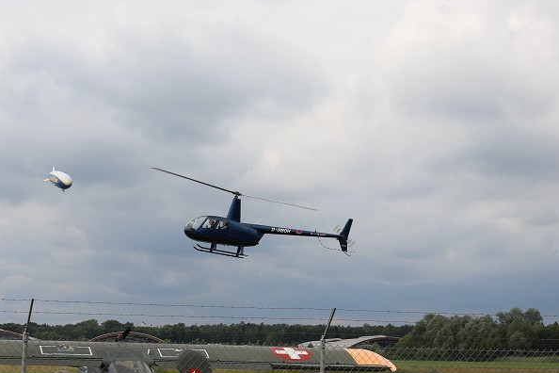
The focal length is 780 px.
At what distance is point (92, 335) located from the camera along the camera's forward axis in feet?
38.5

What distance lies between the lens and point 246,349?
14.4 metres

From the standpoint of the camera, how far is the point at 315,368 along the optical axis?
14136 mm

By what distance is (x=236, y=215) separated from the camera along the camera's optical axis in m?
32.1

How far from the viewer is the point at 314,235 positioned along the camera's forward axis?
1428 inches

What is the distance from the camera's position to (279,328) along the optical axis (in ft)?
43.6

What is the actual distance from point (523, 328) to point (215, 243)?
20083mm

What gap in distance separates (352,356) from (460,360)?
11.5 ft

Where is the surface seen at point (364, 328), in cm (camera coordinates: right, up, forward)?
(104, -176, 986)

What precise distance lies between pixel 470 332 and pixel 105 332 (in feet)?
17.7

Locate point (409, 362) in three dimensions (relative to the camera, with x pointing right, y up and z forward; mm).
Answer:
(1968, -2682, 12166)

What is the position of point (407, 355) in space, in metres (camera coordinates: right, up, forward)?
(1.90, -2.53, 11.93)

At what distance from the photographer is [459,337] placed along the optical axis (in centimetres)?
1182

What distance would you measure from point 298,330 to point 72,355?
139 inches

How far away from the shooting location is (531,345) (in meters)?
11.9

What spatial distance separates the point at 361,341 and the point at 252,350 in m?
4.24

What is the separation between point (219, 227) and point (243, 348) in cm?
1624

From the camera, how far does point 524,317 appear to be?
11340 mm
